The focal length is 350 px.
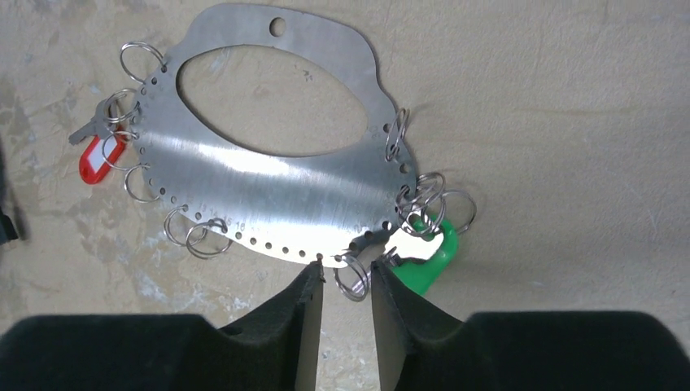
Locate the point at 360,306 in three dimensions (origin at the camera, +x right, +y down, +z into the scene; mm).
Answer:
(5, 52, 172)

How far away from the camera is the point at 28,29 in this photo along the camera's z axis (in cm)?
23.7

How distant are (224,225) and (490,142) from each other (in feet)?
0.466

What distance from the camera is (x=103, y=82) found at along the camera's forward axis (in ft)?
0.715

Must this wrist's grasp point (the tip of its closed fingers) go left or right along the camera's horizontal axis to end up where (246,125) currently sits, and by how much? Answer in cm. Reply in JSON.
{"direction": "left", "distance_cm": 5.3}

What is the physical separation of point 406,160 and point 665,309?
111mm

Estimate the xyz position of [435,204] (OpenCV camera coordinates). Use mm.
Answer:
(37, 2, 154)

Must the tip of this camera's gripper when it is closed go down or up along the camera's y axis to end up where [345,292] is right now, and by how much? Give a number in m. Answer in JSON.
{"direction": "down", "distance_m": 0.019}

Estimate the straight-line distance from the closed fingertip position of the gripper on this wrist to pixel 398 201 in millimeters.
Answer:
36

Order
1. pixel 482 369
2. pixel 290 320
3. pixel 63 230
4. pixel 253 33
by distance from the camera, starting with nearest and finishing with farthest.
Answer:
pixel 482 369 → pixel 290 320 → pixel 253 33 → pixel 63 230

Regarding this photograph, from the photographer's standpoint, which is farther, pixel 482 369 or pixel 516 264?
pixel 516 264

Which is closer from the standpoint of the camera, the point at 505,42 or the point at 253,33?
the point at 505,42

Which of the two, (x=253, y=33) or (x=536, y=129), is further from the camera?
(x=253, y=33)

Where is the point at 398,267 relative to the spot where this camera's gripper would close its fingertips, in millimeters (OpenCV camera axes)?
(23, 4, 11)

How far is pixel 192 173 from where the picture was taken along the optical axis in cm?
19.8

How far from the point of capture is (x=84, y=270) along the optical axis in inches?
9.62

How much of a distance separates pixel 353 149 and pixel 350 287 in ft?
0.219

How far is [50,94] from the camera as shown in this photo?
0.237 metres

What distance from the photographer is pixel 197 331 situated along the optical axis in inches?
1.35

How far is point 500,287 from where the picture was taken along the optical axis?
0.148 metres

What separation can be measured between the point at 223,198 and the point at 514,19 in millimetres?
161

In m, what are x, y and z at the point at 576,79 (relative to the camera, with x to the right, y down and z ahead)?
(0.084, -0.045, 0.131)

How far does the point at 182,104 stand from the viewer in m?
0.195

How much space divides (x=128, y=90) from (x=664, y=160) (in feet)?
0.868

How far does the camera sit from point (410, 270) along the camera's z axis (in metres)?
0.156

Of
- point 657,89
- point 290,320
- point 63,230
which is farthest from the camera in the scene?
point 63,230

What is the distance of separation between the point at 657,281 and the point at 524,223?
0.162 ft
